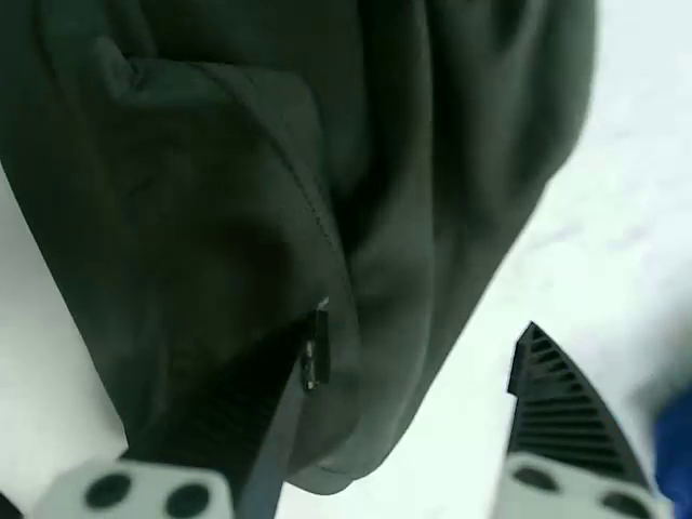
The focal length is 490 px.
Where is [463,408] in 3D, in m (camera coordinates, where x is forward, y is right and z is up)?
(0.195, 0.042, -0.059)

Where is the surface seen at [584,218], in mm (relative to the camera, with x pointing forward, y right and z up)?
(168, 78, 14)

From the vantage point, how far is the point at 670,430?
0.18 meters

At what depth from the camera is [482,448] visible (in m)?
0.20

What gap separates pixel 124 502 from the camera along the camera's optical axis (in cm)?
6.8

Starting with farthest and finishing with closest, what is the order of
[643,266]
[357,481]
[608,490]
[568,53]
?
[357,481], [643,266], [568,53], [608,490]

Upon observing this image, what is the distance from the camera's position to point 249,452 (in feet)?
0.28

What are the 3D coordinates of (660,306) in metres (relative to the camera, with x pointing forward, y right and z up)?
(0.180, 0.111, -0.017)

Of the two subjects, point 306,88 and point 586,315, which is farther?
point 586,315

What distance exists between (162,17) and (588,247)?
0.16 metres

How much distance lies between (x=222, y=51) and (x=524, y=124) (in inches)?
3.74

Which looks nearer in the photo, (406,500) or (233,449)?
(233,449)

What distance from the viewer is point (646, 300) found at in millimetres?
179

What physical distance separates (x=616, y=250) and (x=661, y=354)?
0.05 m

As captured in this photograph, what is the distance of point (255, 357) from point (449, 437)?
0.384 feet

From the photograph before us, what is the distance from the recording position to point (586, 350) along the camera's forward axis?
0.610ft

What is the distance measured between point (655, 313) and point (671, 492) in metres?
0.06

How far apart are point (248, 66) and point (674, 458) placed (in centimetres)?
19.8

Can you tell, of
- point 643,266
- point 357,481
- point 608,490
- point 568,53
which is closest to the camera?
point 608,490

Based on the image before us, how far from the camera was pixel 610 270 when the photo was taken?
0.17 m

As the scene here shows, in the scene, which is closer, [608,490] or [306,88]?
[608,490]

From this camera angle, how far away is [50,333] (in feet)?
0.59

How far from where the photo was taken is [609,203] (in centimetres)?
16.7
